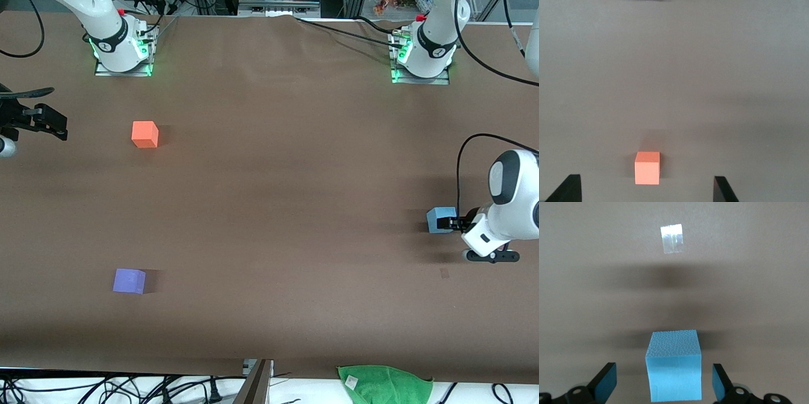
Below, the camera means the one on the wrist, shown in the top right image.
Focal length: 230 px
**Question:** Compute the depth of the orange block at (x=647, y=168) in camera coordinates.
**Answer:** 568 mm

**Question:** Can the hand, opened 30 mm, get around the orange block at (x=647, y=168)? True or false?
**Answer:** false

